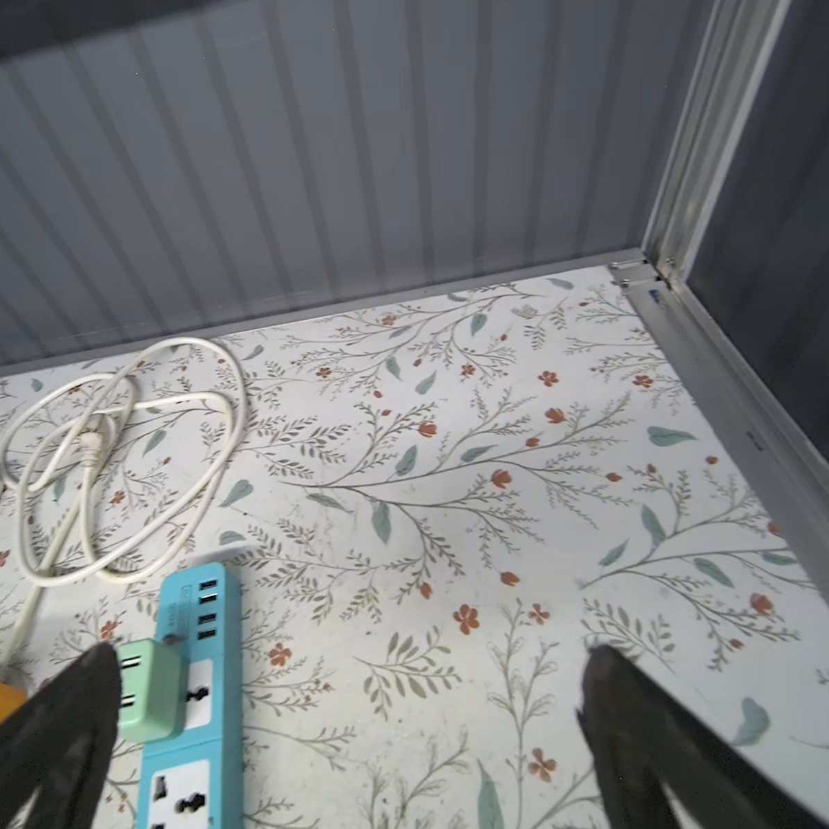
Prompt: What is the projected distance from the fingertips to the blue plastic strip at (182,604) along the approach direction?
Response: 17.1 cm

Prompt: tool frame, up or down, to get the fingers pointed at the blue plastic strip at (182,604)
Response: down

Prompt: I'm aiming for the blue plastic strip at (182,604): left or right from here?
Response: left

